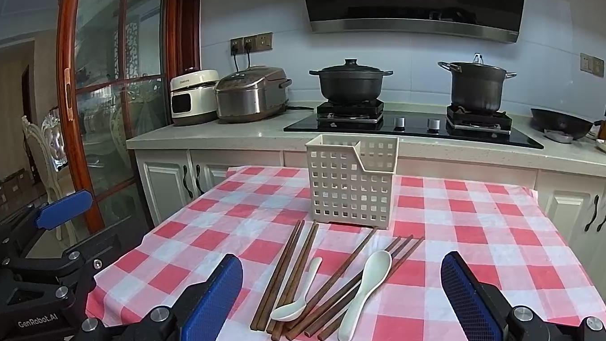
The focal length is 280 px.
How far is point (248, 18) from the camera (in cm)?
119.9
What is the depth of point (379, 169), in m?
0.512
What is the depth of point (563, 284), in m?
0.298
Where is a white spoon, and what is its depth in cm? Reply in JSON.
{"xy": [376, 267], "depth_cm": 35.6}
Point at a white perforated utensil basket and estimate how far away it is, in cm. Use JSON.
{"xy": [352, 172], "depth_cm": 45.0}
